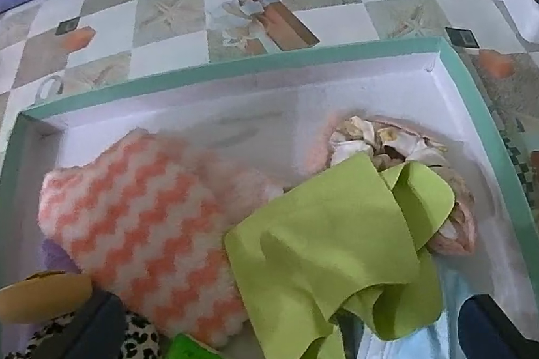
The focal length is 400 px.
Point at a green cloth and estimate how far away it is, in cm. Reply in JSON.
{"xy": [340, 242], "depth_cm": 14.2}
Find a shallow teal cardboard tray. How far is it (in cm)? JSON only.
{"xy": [319, 83], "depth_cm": 25.3}
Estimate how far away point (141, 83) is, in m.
0.236
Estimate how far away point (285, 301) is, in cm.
15.5
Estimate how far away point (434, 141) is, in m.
0.211
